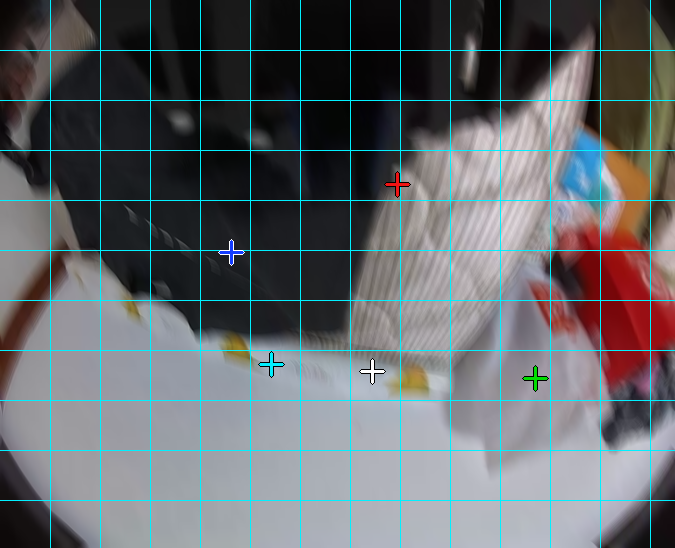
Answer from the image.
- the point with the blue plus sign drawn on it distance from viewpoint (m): 0.226
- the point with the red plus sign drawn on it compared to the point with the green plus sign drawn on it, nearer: point with the red plus sign drawn on it
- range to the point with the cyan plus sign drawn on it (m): 0.327
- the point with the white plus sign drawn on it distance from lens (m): 0.309
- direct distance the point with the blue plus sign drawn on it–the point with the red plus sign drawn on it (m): 0.157
